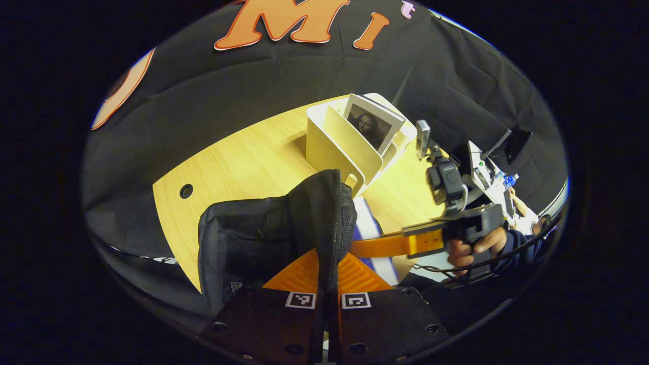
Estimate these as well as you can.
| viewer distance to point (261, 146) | 543 millimeters. |
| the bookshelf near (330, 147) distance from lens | 388 millimeters. |
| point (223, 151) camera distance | 508 millimeters. |
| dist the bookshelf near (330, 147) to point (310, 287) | 357 millimeters. |
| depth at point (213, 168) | 467 millimeters. |
